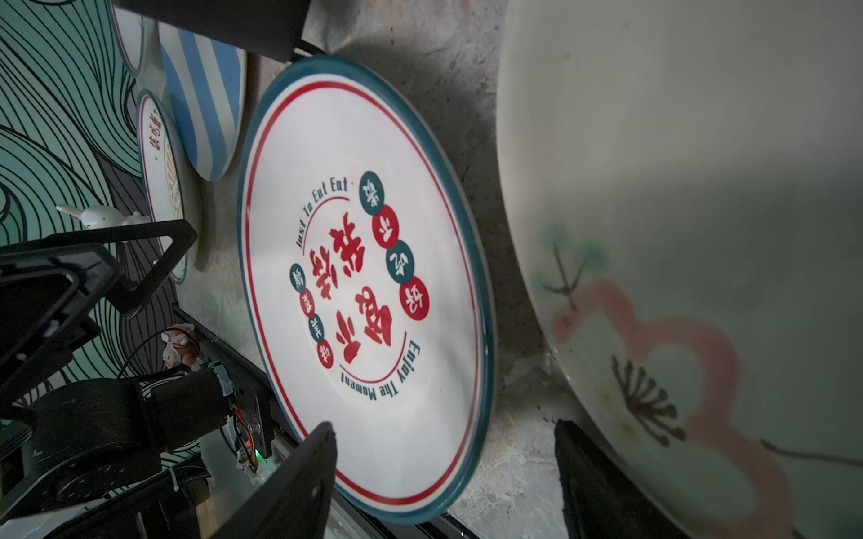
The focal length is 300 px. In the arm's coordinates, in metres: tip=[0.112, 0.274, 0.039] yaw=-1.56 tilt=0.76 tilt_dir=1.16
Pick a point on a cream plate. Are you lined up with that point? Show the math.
Cream plate: at (370, 293)
Where the gripper would land if lowered straight down: (470, 412)
Error right in the image ≈ -0.069 m
Error up in the image ≈ 0.026 m
Image right, in the arm's axes = (cos(yaw), sin(yaw)) = (cos(-1.56), sin(-1.56)) = (0.011, -1.000)
Image up, in the arm's axes = (-sin(yaw), cos(yaw)) = (1.000, 0.011)
Move = error right × image right + error up × image up = -0.069 × (0.011, -1.000) + 0.026 × (1.000, 0.011) = (0.025, 0.069) m
New position = tip + move = (0.112, 0.274) + (0.025, 0.069) = (0.137, 0.343) m
Length of the move = √(0.025² + 0.069²) = 0.073 m
Lined up (within 0.02 m)? 0.073 ≥ 0.02, so no
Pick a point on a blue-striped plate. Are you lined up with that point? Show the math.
Blue-striped plate: at (205, 66)
Where the gripper would land if lowered straight down: (470, 412)
Error right in the image ≈ -0.273 m
Error up in the image ≈ 0.173 m
Image right, in the arm's axes = (cos(yaw), sin(yaw)) = (cos(-1.56), sin(-1.56)) = (0.011, -1.000)
Image up, in the arm's axes = (-sin(yaw), cos(yaw)) = (1.000, 0.011)
Move = error right × image right + error up × image up = -0.273 × (0.011, -1.000) + 0.173 × (1.000, 0.011) = (0.170, 0.275) m
New position = tip + move = (0.112, 0.274) + (0.170, 0.275) = (0.282, 0.549) m
Length of the move = √(0.170² + 0.275²) = 0.323 m
Lined up (within 0.02 m)? 0.323 ≥ 0.02, so no
